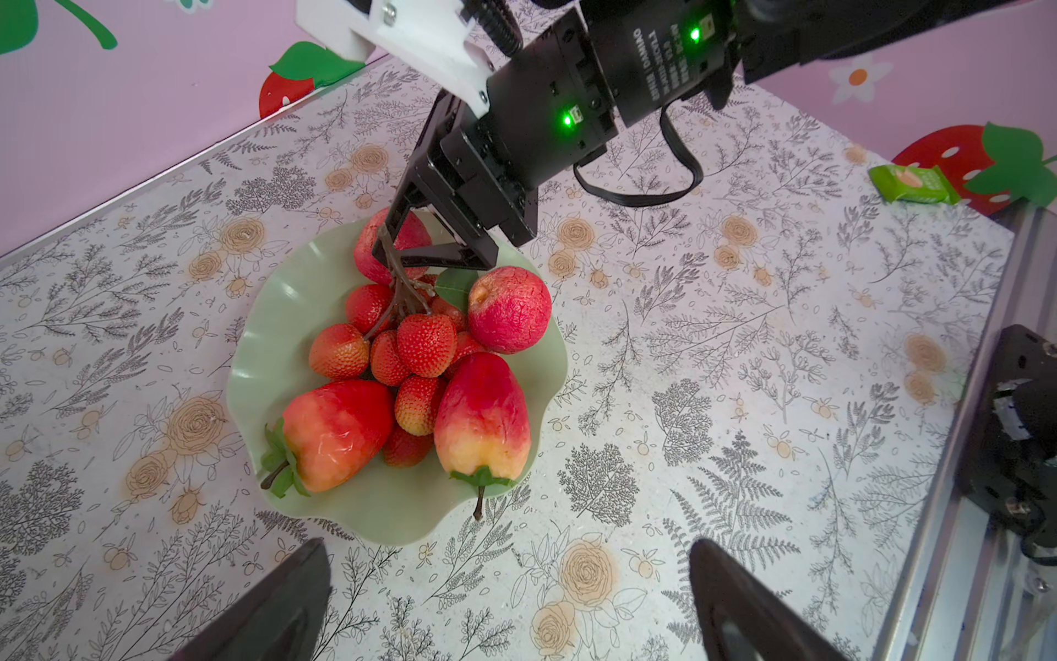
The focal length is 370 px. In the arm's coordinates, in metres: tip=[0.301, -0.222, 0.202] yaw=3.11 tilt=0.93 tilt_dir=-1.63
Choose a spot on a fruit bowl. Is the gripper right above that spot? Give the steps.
Fruit bowl: pixel (391, 503)
Where the gripper would land: (502, 547)
Offset right in the picture ~ -0.071 m
Offset up in the picture ~ 0.025 m
Picture right, in the arm's axes = (cos(yaw), sin(yaw)) = (cos(3.11), sin(3.11)) = (-1.000, 0.032)
Picture up, in the arm's axes = (-sin(yaw), cos(yaw)) = (-0.032, -1.000)
Move = offset right * picture right + offset up * picture up = -0.071 * (-1.000, 0.032) + 0.025 * (-0.032, -1.000) = (0.070, -0.027) m
Target = tip + move = (0.301, -0.222) + (0.070, -0.027) = (0.371, -0.249) m
Distance to move = sqrt(0.070**2 + (-0.027)**2) = 0.075 m
Lined up (within 0.02 m)? 0.075 >= 0.02, so no
